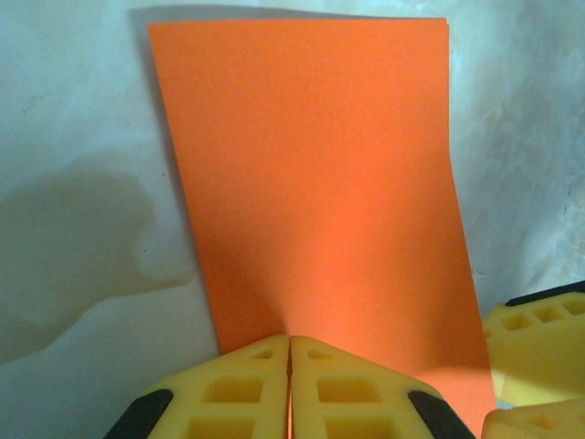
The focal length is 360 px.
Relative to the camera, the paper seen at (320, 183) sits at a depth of 9.1 centimetres.
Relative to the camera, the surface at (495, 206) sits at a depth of 15.9 centimetres.
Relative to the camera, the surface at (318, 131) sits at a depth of 8.7 centimetres.
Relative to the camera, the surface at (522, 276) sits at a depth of 19.7 centimetres.
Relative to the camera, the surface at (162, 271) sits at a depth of 7.0 centimetres.
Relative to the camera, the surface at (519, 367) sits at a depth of 13.9 centimetres.
